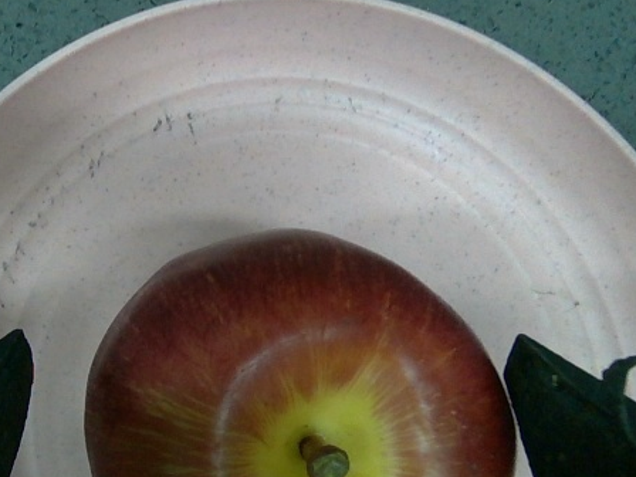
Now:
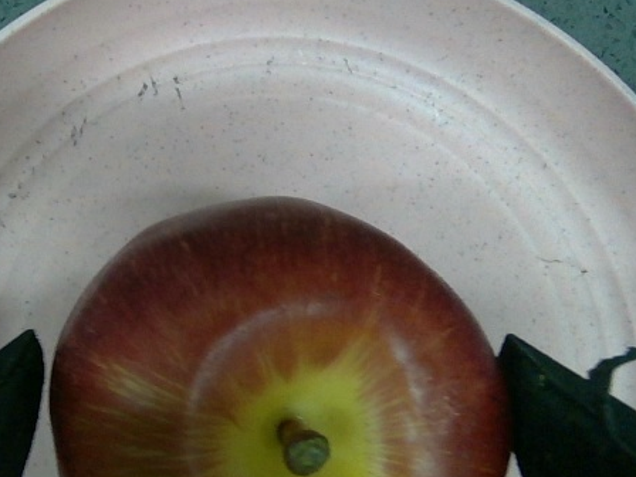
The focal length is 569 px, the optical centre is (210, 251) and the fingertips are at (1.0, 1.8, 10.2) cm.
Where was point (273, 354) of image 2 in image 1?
[294, 376]
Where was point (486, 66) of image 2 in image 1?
[482, 107]
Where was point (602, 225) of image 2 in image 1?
[593, 259]
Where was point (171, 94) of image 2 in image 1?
[184, 129]
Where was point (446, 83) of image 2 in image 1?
[445, 122]
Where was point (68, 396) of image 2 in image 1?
[106, 420]
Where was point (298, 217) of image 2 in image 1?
[312, 249]
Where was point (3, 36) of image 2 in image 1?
[28, 77]
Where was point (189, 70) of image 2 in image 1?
[202, 107]
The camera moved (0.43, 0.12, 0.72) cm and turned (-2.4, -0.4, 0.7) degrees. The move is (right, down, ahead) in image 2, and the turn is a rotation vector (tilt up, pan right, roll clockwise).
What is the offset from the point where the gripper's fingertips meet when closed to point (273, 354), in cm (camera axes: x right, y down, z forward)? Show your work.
Same point in image 1: (294, 376)
Lens distortion: small
Corrected for the turn = (294, 376) rotated by (2.4, 0.4, -0.7) degrees = (299, 350)
Shift in x = 299 - 273 = 26 px
Pixels from centre = 299 - 210 = 89 px
Depth = (focal length × move right - pixels from centre × move ahead) / shift = (569 × 0.43 - 89 × 0.72) / 26 = (244.67 - 64.08) / 26 = 180.59 / 26 = 6.9 cm
Right of the camera = (x - centre x) × depth / focal length = (273 - 210) × 6.9 / 569 = 0.8 cm
Down from the camera = (y - centre y) × depth / focal length = (354 - 251) × 6.9 / 569 = 1.2 cm
From the fingertips = (right, down, depth) - fingertips = (0.8, 1.2, 6.9) - (1.0, 1.8, 10.2) = (-0.2, -0.6, -3.3) cm
Between the fingers? no
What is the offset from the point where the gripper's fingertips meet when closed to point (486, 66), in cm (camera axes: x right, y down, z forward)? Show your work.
Same point in image 1: (482, 107)
Lens distortion: small, but there's too little parallax to triangulate reliably
Depth by eye ≈ 15.7 cm
Right of the camera = (x - centre x) × depth / focal length = (486 - 210) × 15.7 / 569 = 7.6 cm
Down from the camera = (y - centre y) × depth / focal length = (66 - 251) × 15.7 / 569 = -5.1 cm
From the fingertips = (right, down, depth) - fingertips = (7.6, -5.1, 15.7) - (1.0, 1.8, 10.2) = (6.6, -6.9, 5.5) cm
Between the fingers? no
